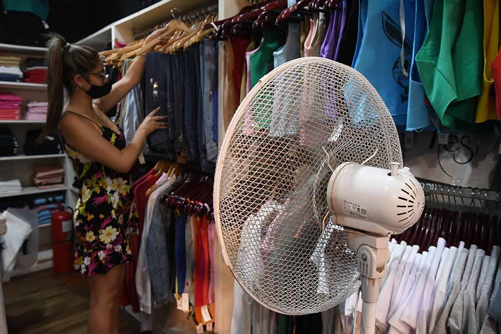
- What's the range from the camera to the red fire extinguisher? (in meters)
- 3.19 m.
- Where along the depth axis is the purple garment on hanger @ (328, 38), counting from the camera? (in meters)
- 1.37 m.
- How far apart are the red fire extinguisher @ (63, 242) and the purple garment on hanger @ (328, 38) in real space, point to point? (in meters)
- 2.57 m.
- Please report the distance between the lens and the spot at pixel (293, 147). (in meters)
- 0.93 m.
- which one closer to camera, the spot at pixel (40, 35) or the spot at pixel (334, 27)?
- The spot at pixel (334, 27).
- I'd like the distance from the camera to the spot at pixel (483, 53). (in meters)
- 1.14 m.
